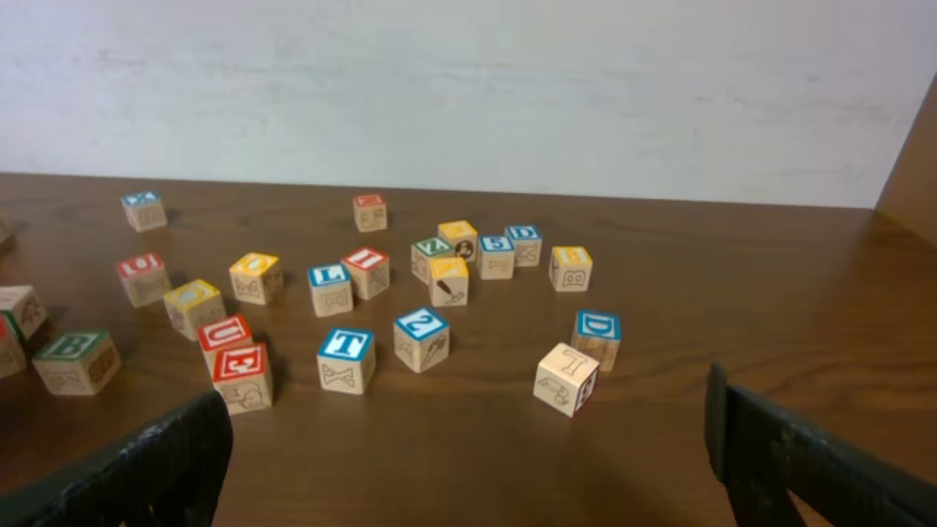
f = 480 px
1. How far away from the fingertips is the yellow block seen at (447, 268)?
30.8 cm
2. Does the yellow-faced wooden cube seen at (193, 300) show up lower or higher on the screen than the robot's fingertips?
Higher
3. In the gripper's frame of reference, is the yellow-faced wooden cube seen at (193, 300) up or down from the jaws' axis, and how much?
9.9 cm down
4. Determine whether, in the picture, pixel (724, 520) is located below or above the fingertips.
Below
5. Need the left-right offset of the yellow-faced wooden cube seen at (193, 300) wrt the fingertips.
20.0 cm to the left
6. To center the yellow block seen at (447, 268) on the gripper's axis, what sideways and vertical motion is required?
1.6 cm to the left / 10.1 cm down
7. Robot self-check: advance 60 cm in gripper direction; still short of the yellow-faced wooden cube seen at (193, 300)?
No
